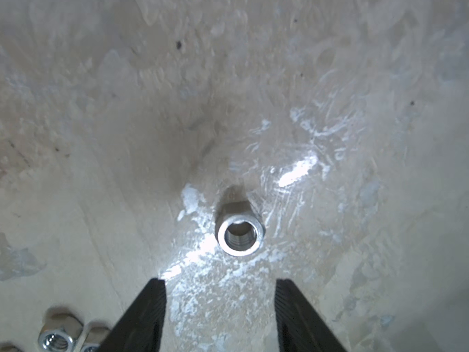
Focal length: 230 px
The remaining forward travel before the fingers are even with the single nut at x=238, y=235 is 1.5 in.
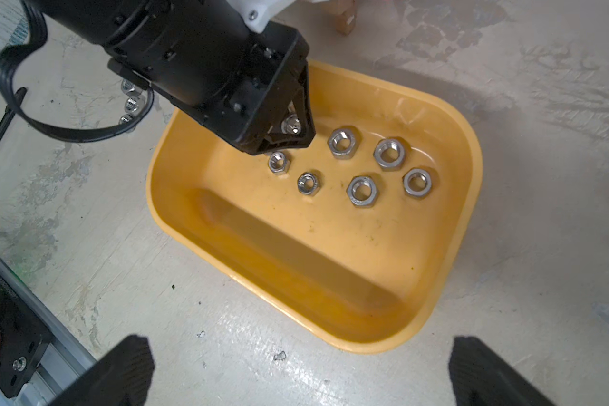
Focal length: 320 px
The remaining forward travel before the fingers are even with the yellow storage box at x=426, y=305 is 3.0 in.
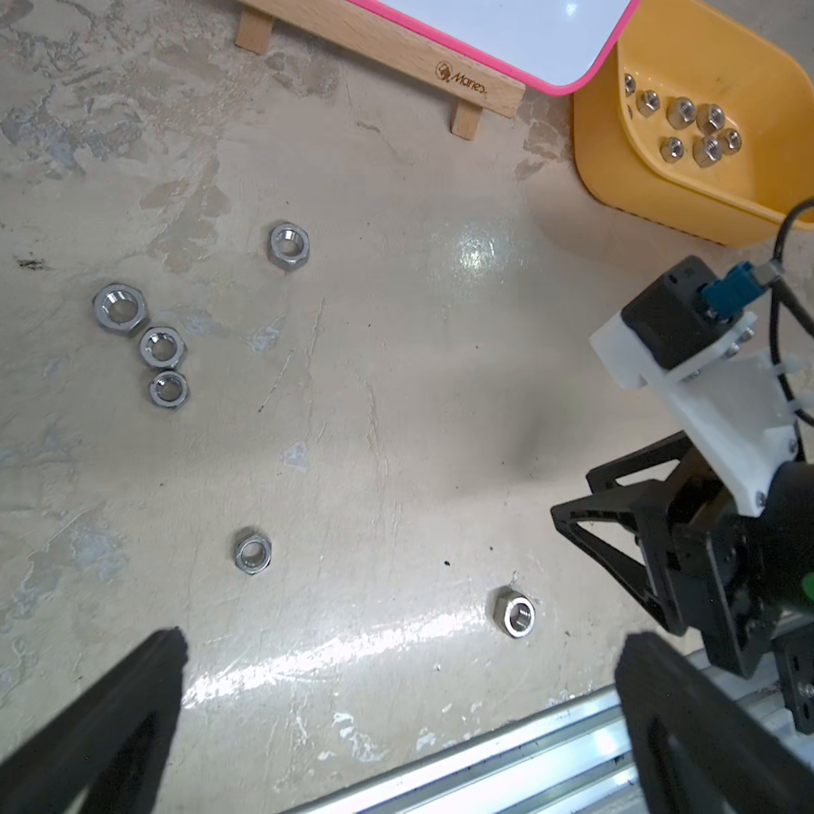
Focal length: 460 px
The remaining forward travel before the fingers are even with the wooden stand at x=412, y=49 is 10.6 in.
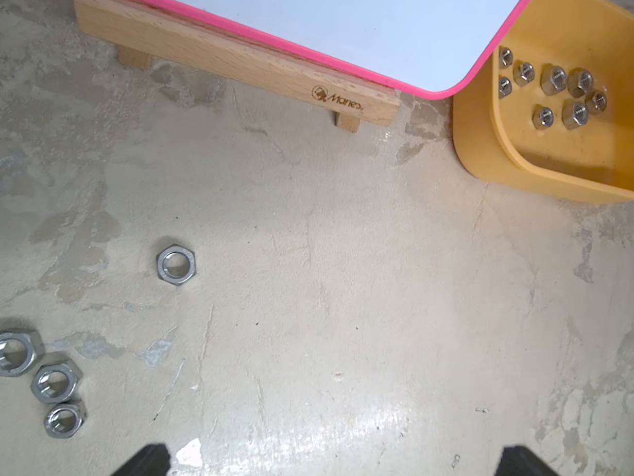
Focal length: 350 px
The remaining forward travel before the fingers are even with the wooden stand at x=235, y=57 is 6.6 in.
